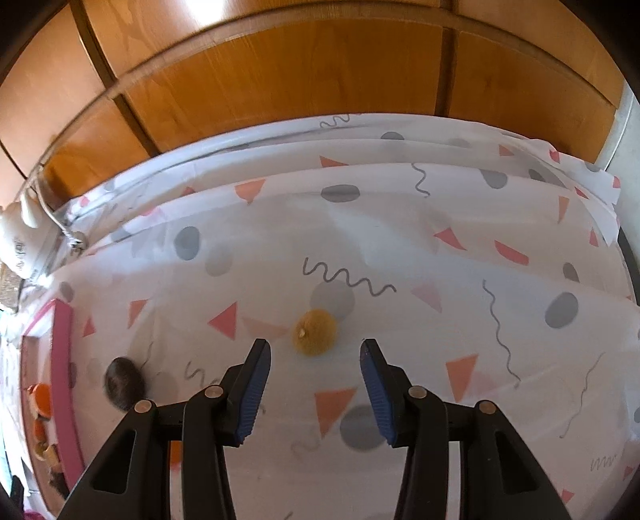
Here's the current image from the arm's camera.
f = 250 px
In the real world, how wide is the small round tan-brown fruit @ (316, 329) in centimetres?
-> 2.5 cm
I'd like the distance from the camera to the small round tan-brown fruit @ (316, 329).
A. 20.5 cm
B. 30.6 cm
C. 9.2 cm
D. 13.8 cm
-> D
